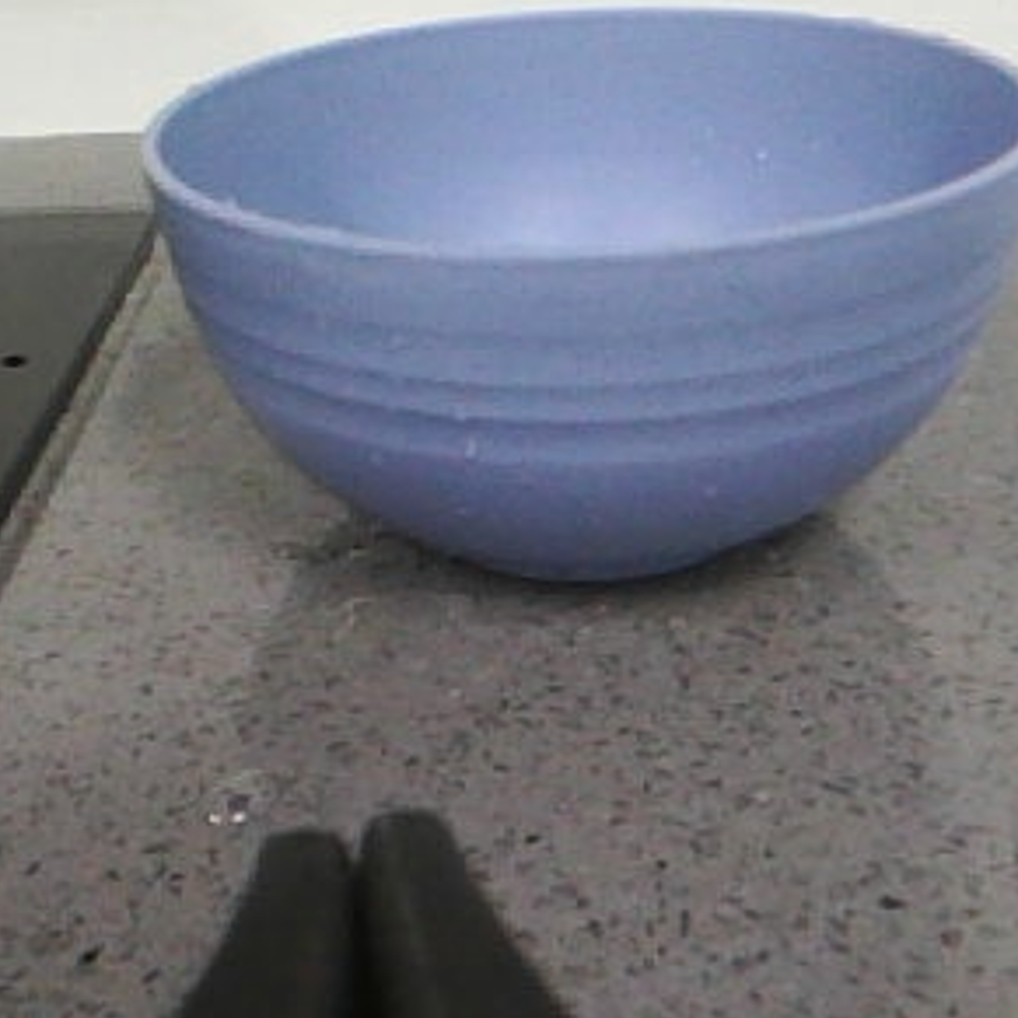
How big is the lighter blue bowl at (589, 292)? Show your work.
Real span ≈ 12.3 cm
Edges: (187, 295), (995, 295)
Apparent span = 995 - 187 = 808 px
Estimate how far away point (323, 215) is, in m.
0.340
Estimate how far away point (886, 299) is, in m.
0.236
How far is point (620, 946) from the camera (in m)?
0.214
